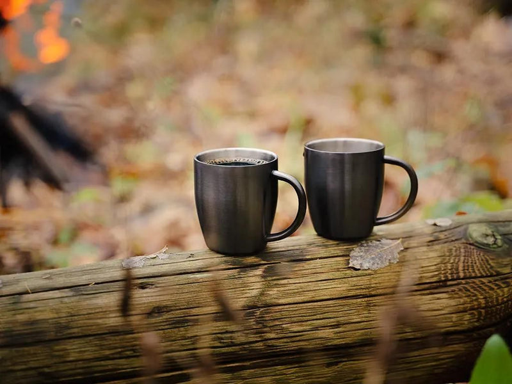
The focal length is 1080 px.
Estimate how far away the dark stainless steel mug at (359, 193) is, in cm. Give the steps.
Endpoints: (305, 187), (418, 187)
Real span ≈ 11.2 cm
Apparent span = 418 − 305 = 113 px
Depth = focal length × real span / apparent span = 1080 × 11.2 / 113 = 107.0 cm
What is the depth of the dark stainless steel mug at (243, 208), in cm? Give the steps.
Endpoints: (195, 201), (306, 201)
Real span ≈ 10.6 cm
Apparent span = 306 − 195 = 111 px
Depth = focal length × real span / apparent span = 1080 × 10.6 / 111 = 103.1 cm
